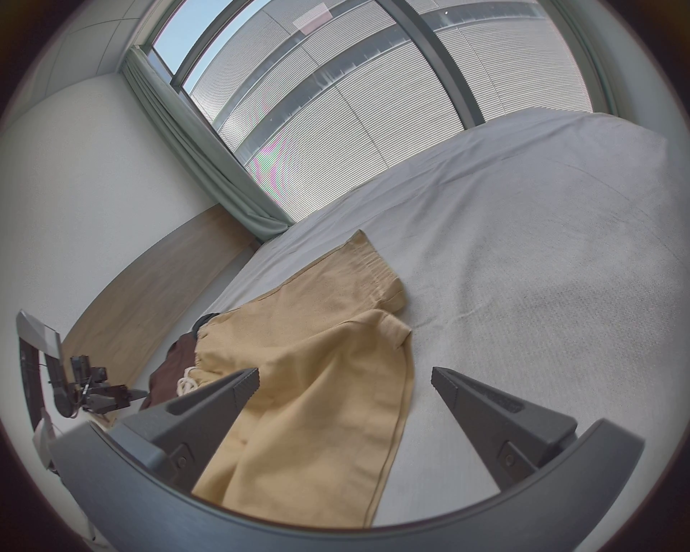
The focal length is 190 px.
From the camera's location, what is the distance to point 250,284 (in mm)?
628

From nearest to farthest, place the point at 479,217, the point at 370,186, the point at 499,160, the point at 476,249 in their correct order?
the point at 476,249 → the point at 479,217 → the point at 499,160 → the point at 370,186

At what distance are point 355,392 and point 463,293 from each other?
11.3 centimetres

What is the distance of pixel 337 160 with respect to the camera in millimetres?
1015

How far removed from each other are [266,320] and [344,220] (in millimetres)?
361

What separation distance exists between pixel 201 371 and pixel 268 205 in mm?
1132

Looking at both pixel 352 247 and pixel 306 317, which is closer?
pixel 306 317

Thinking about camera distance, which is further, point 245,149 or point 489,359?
point 245,149

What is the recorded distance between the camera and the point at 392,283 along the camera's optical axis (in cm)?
15.0

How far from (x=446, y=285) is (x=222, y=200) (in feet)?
4.58

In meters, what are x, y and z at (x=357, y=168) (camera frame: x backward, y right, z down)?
(-1.031, 0.087, -0.648)

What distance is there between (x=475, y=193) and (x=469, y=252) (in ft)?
0.46

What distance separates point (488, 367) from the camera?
8.6cm

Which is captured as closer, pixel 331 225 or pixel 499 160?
pixel 499 160

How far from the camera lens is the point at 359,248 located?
1.021 feet

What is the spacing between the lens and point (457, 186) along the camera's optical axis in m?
0.28

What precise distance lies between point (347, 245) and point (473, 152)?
1.388 ft

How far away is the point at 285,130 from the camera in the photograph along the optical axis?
3.061ft

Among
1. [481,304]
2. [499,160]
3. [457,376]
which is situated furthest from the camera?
[499,160]

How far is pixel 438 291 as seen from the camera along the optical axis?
0.502 ft

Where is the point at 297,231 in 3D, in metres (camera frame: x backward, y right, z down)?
(-0.907, -0.231, -0.224)

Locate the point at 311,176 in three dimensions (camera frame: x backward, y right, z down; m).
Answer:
(-1.097, -0.204, -0.631)

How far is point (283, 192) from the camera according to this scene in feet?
3.87
